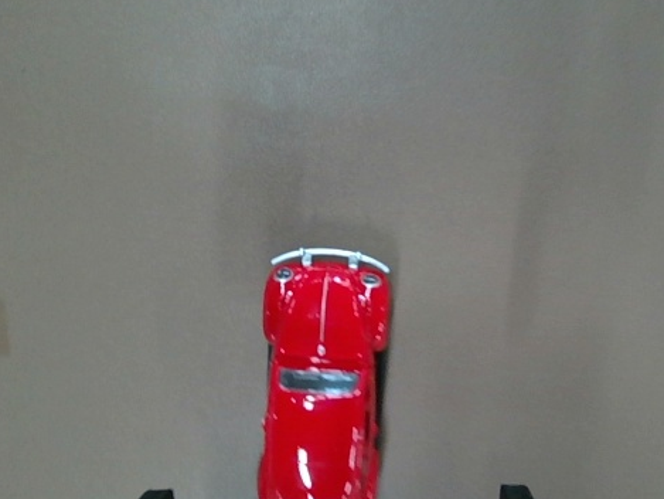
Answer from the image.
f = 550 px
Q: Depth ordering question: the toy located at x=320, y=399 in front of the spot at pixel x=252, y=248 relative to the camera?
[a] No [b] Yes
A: [b]
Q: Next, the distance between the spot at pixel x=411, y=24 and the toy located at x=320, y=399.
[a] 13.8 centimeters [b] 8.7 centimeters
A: [a]
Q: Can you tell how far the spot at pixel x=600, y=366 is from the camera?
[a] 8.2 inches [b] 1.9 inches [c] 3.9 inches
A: [a]
